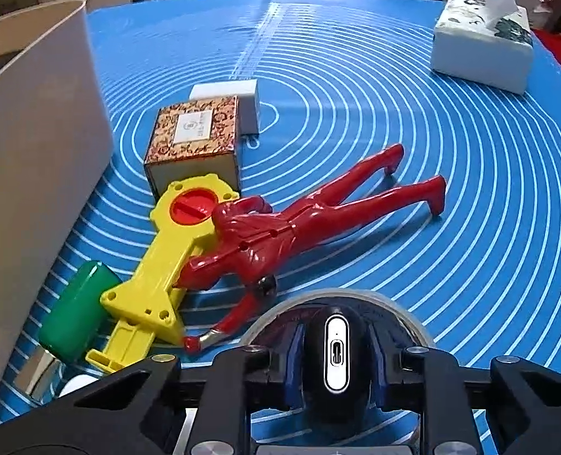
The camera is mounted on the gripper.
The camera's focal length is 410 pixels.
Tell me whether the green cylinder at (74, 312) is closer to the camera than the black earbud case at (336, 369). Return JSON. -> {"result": false}
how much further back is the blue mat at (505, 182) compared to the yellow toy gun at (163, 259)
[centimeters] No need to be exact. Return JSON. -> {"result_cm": 5}
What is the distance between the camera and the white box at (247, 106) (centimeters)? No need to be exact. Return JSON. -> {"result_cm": 27}
